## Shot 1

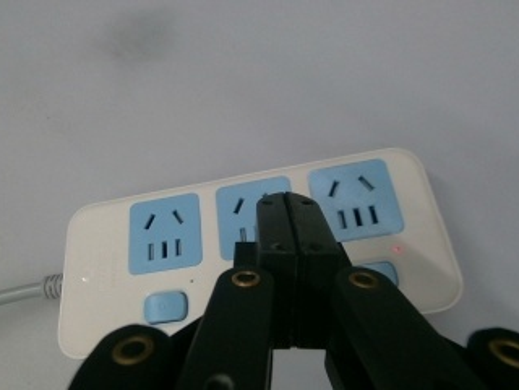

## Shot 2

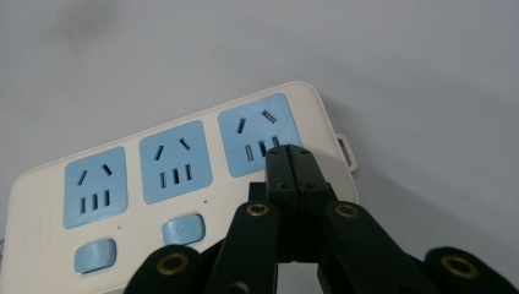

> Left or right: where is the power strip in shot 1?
left
